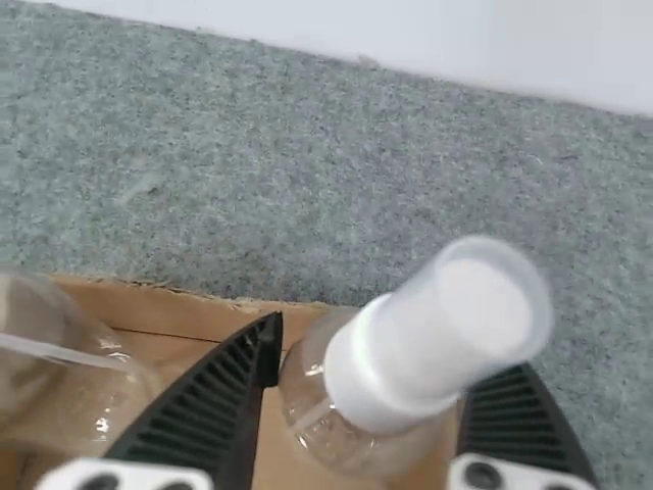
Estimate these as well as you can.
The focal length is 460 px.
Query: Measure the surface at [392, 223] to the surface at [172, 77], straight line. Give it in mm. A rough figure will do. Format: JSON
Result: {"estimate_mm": 205}
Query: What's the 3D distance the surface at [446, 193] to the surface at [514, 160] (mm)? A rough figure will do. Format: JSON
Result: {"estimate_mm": 63}
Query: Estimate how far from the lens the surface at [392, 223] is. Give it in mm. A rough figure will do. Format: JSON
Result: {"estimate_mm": 316}
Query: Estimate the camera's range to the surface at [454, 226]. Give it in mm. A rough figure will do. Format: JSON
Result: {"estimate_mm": 318}
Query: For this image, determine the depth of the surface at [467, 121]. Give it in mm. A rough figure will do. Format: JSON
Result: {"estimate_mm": 360}
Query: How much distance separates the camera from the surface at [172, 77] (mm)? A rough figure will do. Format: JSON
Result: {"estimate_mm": 358}
